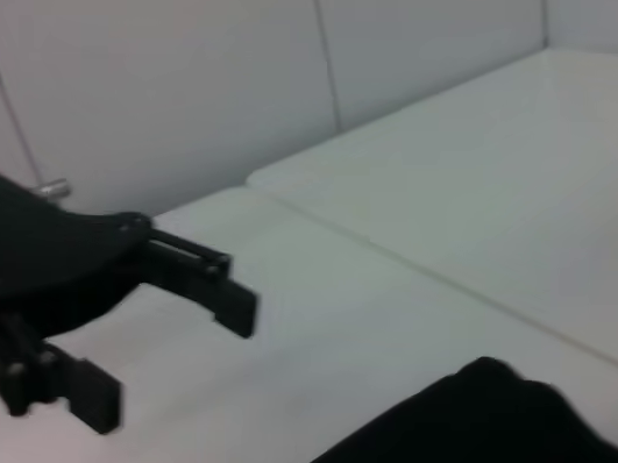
1. Is the shirt near x=478, y=440 in excess of 25 centimeters from the lens?
Yes
2. Tell me: the spot at pixel x=94, y=71 or the spot at pixel x=19, y=374, which is nearer the camera? Tell me briefly.
The spot at pixel x=19, y=374, by the look of it.
3. What is the distance between the camera and the spot at pixel x=414, y=257? Report lengths in cm. Tell me briefly.
63.1 centimeters from the camera.
4. Give the depth of the spot at pixel x=346, y=22 relative to the camera. Report lengths in cm. Tell me briefly.
Around 92.8 centimeters.
5. Please report the distance between the lens and the spot at pixel x=605, y=225. Report lengths in cm. Tell me briefly.
It's 61.7 centimeters away.
6. Compared with the spot at pixel x=169, y=379, is the spot at pixel x=526, y=104 farther from the camera?
Yes
